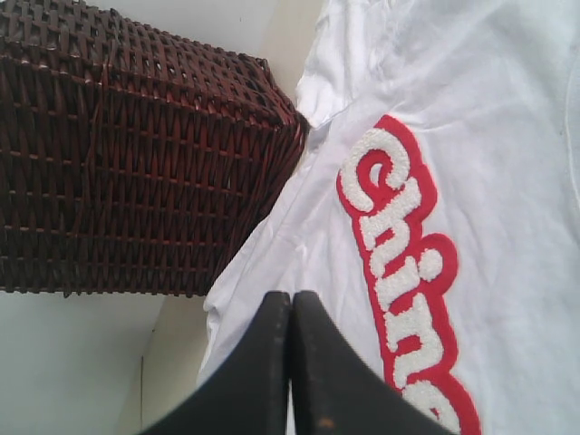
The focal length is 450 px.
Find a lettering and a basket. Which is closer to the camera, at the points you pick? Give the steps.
Lettering: at (403, 263), depth: about 30.3 cm
Basket: at (118, 154), depth: about 43.6 cm
Compare the depths: 30.3 < 43.6
Answer: lettering
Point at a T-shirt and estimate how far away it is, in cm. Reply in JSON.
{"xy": [507, 136], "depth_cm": 24.6}
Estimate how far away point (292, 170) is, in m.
0.496
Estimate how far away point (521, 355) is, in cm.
22.0
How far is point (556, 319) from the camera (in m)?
0.208
